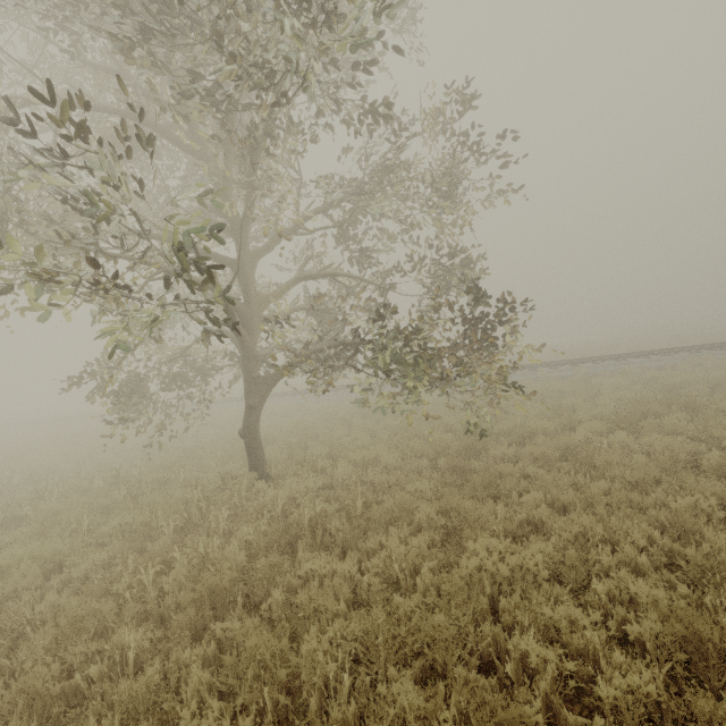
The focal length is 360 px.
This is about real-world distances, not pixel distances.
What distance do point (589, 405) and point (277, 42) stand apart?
41.0ft

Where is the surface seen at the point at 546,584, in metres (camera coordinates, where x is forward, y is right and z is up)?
(4.17, 2.11, -2.55)

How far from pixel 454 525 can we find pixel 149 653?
14.5 ft

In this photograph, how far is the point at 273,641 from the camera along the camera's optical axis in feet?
11.3

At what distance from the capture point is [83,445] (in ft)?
60.8

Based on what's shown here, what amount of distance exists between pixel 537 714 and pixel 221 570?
388 centimetres

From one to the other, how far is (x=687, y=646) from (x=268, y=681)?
3.70 metres

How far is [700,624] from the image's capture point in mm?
2951

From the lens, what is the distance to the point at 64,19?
263 inches

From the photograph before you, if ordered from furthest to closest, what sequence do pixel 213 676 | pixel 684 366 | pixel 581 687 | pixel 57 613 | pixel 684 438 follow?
pixel 684 366 → pixel 684 438 → pixel 57 613 → pixel 213 676 → pixel 581 687

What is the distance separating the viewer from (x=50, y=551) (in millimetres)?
6371

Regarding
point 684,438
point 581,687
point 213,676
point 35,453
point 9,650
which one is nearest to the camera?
point 581,687

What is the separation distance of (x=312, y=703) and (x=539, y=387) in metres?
15.9

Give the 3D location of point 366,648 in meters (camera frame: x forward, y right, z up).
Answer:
(3.83, 0.04, -3.01)

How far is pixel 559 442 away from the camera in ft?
27.0

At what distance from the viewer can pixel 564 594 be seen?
158 inches

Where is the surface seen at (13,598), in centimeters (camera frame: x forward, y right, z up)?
(568, -547, -368)

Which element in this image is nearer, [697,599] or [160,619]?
[697,599]

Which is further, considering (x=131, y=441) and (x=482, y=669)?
(x=131, y=441)

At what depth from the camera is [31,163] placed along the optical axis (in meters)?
3.81

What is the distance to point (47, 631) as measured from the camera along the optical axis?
4578mm

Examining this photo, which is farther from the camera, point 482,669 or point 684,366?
point 684,366

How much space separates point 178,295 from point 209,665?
4.05 meters
